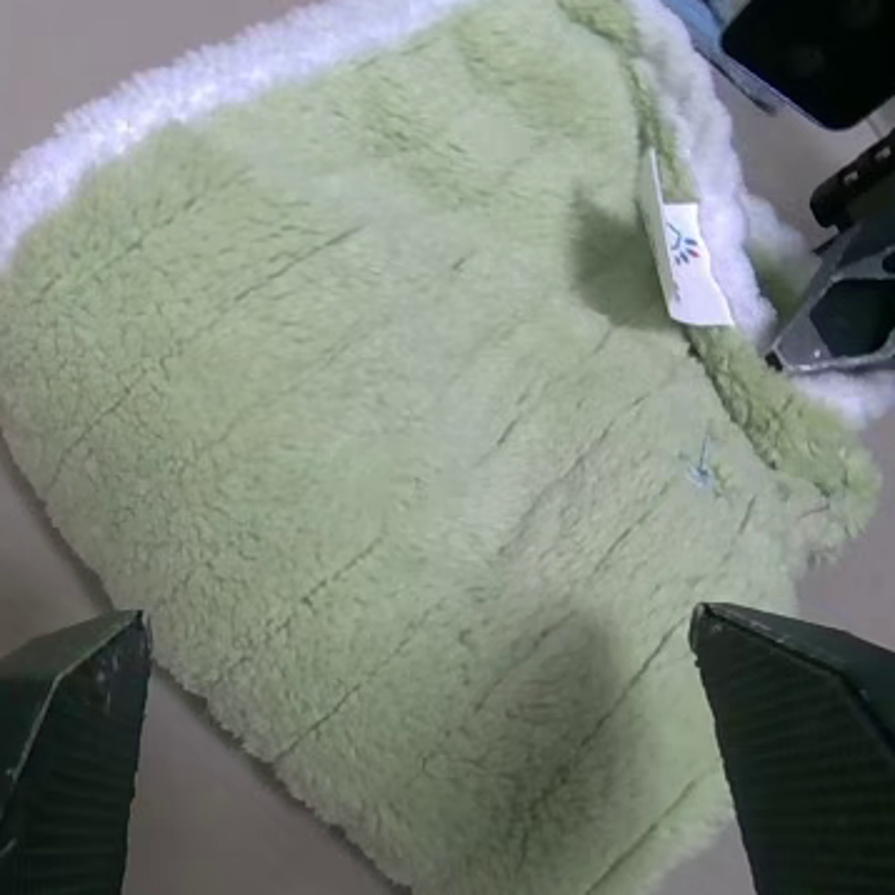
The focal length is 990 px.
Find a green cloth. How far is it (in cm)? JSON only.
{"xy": [338, 371], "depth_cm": 13.1}
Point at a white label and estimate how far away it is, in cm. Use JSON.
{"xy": [683, 256], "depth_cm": 16.2}
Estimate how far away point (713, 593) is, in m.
0.139
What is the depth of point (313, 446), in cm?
12.6
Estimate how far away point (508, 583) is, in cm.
12.7
